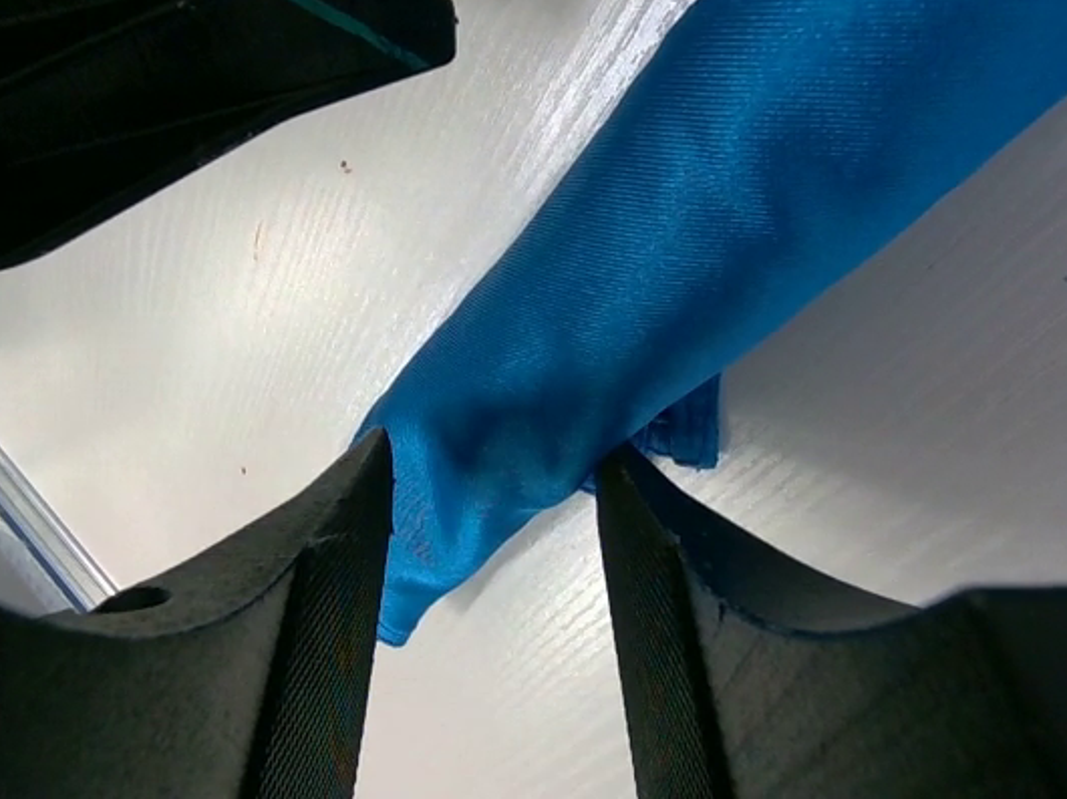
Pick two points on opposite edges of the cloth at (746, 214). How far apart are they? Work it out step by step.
True size ≈ 3.9 cm
Endpoints: (636, 79), (812, 296)
Size in the image = √((812 - 636)² + (296 - 79)²) = 279 px
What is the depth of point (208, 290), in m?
0.232
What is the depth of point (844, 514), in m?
0.138
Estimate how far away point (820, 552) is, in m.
0.144
